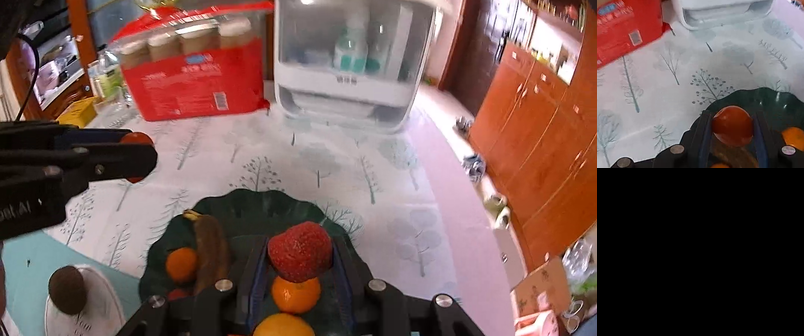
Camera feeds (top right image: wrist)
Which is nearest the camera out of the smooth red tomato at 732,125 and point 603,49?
The smooth red tomato at 732,125
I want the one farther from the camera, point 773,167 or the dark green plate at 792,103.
The dark green plate at 792,103
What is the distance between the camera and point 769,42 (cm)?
37.8 centimetres
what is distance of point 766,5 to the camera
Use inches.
15.8 inches
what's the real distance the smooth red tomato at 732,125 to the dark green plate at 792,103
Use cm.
21.2 centimetres
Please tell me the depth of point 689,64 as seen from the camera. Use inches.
13.9 inches
